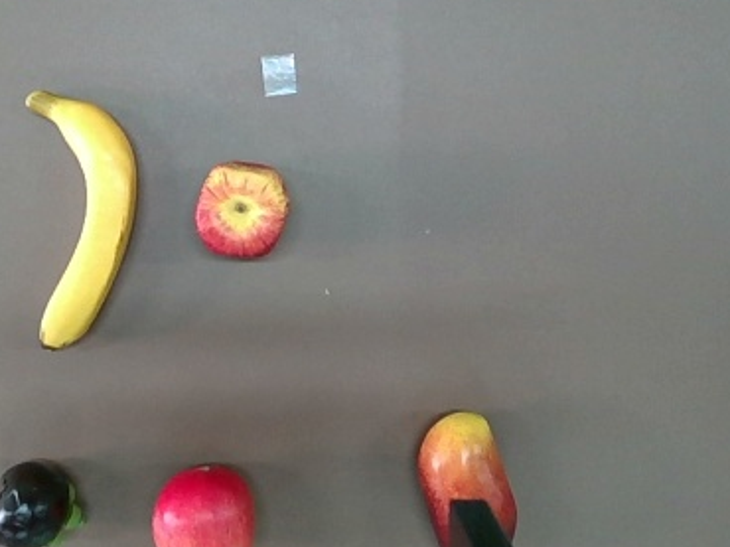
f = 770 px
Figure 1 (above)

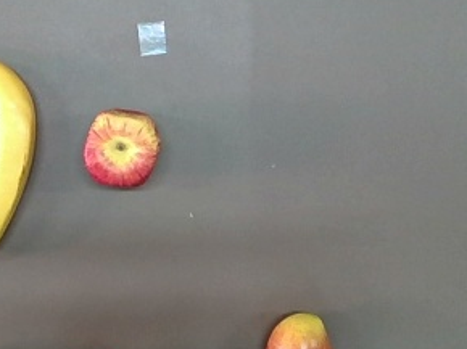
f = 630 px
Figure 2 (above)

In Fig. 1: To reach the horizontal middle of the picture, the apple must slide right.
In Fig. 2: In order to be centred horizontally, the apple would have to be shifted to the right.
